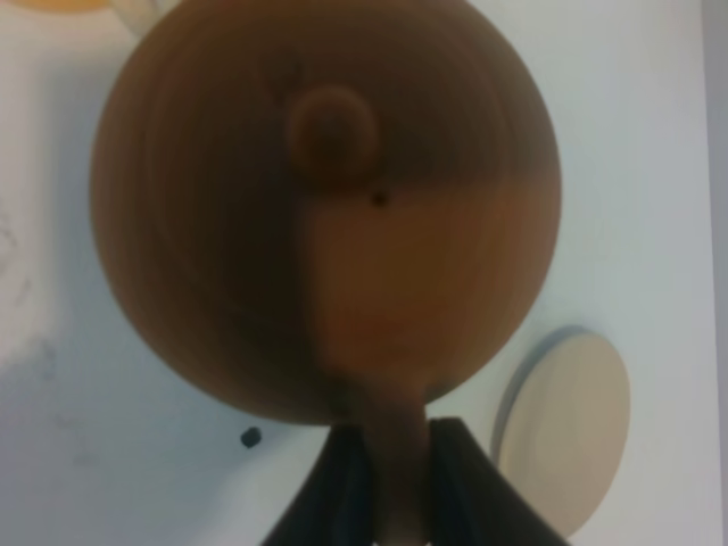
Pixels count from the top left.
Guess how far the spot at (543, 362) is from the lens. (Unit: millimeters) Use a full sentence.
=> Looking through the camera, the spot at (543, 362) is about 327mm away.
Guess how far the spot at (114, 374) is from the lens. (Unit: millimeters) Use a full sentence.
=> Looking through the camera, the spot at (114, 374) is about 199mm away.
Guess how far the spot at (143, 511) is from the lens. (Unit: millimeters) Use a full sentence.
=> Looking through the camera, the spot at (143, 511) is about 211mm away.
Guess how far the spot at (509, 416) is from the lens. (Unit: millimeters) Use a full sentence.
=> Looking through the camera, the spot at (509, 416) is about 320mm away.
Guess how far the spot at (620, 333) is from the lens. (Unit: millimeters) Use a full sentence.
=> Looking through the camera, the spot at (620, 333) is about 378mm away.
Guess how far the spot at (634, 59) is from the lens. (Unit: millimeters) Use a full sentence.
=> Looking through the camera, the spot at (634, 59) is about 346mm away.
